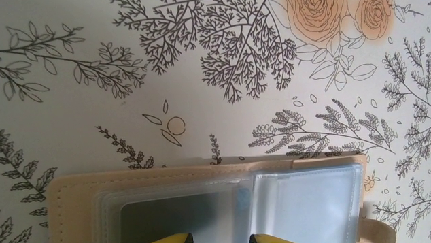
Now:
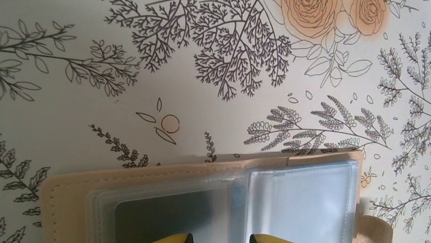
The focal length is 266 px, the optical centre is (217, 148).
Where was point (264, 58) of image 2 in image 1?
[270, 62]
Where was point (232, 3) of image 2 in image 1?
[238, 6]
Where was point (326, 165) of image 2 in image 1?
[330, 169]
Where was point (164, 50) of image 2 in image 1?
[171, 53]
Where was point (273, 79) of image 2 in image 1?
[278, 82]
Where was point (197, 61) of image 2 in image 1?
[203, 64]
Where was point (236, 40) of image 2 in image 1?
[242, 43]
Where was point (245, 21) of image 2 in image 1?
[251, 24]
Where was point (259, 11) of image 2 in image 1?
[265, 15]
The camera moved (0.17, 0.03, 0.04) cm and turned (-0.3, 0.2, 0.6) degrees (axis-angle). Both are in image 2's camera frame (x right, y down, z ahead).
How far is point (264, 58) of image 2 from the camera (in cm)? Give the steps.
In image 1: (270, 62)
Lens distortion: small
Without the rotation = (270, 62) rotated by (0.3, -0.2, -0.6) degrees = (268, 60)
Parallax in x = 268 - 264 = 4 px, too small to triangulate
Depth ≈ 11.8 cm
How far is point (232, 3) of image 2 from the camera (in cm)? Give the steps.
In image 1: (238, 6)
Lens distortion: small
Without the rotation = (238, 6) rotated by (0.3, -0.2, -0.6) degrees = (236, 4)
Parallax in x = 236 - 232 = 4 px, too small to triangulate
Depth ≈ 10.7 cm
